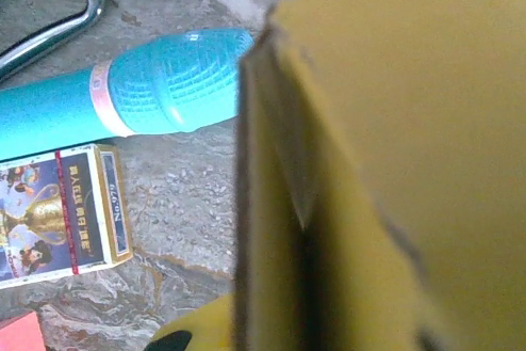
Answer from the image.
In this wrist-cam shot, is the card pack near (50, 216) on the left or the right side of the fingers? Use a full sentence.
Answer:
Measured against the claw, the card pack near (50, 216) lies left.
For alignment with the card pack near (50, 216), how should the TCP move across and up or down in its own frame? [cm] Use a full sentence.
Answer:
In the gripper frame, pointing the fingers straight at the card pack near (50, 216) calls for a shift of 13.2cm to the left and 5.2cm down.
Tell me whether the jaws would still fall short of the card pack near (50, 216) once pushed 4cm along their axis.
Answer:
yes
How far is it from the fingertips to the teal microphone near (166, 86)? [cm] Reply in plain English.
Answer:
Straight-line range from the fingertips to the teal microphone near (166, 86): 11.8cm.
